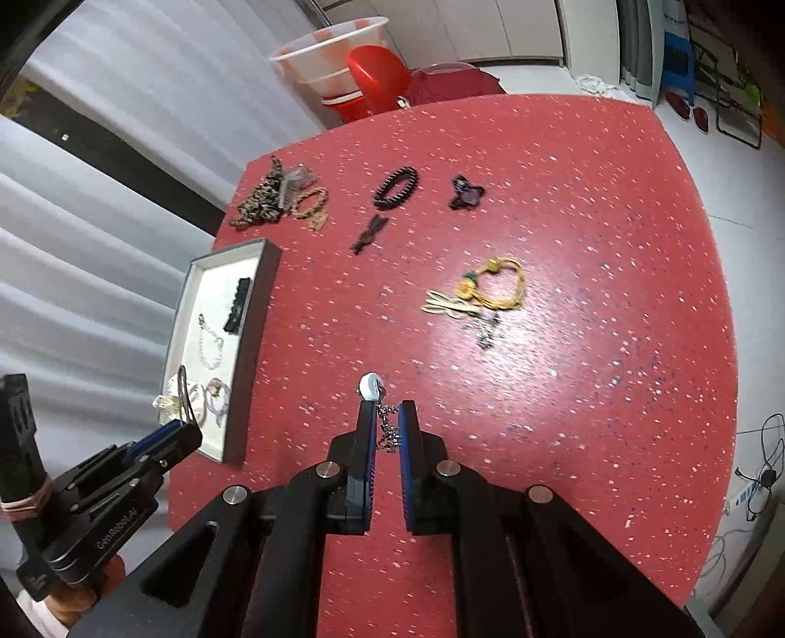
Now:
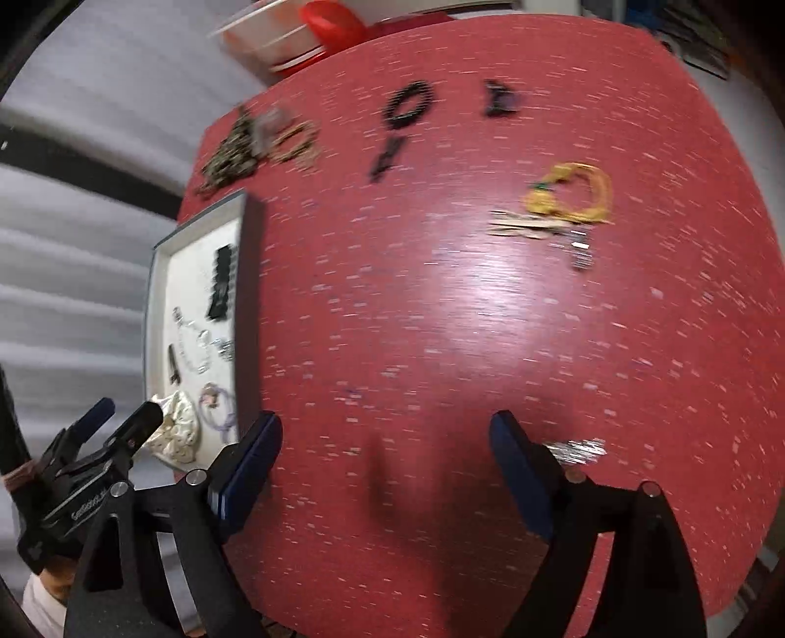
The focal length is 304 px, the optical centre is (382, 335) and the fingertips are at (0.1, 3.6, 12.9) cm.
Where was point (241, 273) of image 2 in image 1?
[252, 303]
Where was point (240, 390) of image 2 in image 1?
[235, 388]
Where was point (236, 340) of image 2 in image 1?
[240, 352]
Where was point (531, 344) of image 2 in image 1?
[432, 396]
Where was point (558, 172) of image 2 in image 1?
[489, 265]
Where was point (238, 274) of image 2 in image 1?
[249, 303]
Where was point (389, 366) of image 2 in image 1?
[336, 392]
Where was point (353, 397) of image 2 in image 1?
[310, 409]
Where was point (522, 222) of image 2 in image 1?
[448, 304]
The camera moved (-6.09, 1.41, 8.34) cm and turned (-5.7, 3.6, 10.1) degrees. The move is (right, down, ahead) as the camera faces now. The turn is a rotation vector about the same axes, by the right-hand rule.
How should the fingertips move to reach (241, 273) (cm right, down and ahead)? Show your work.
Match in image 1: (252, 303)
Lens distortion: too large to triangulate
Estimated depth ≈ 24.9 cm
Right of the camera ≈ -12.8 cm
Down from the camera ≈ -5.6 cm
Offset = (right, down, depth) − fingertips = (-12.8, -5.6, 24.9) − (0.1, 3.6, 12.9) = (-12.9, -9.2, 12.0) cm
Would the fingertips close on that exact spot? no
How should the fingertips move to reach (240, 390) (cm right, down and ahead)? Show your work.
Match in image 1: (235, 388)
Lens distortion: too large to triangulate
Estimated depth ≈ 23.5 cm
Right of the camera ≈ -12.1 cm
Down from the camera ≈ 4.7 cm
Offset = (right, down, depth) − fingertips = (-12.1, 4.7, 23.5) − (0.1, 3.6, 12.9) = (-12.2, 1.1, 10.6) cm
Would the fingertips close on that exact spot? no
